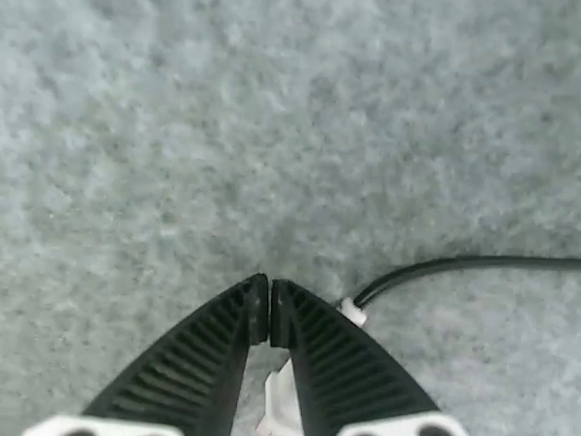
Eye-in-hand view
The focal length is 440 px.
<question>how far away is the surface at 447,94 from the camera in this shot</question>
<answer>The distance between the lens and the surface at 447,94 is 10.2 cm.</answer>
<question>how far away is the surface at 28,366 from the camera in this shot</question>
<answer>The distance between the lens and the surface at 28,366 is 14.1 cm.</answer>
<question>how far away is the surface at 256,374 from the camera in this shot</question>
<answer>The distance between the lens and the surface at 256,374 is 13.7 cm.</answer>
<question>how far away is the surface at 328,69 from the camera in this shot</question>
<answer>The distance between the lens and the surface at 328,69 is 10.1 cm.</answer>
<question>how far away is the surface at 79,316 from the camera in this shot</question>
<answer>The distance between the lens and the surface at 79,316 is 13.2 cm.</answer>
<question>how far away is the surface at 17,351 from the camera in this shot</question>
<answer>The distance between the lens and the surface at 17,351 is 13.9 cm.</answer>
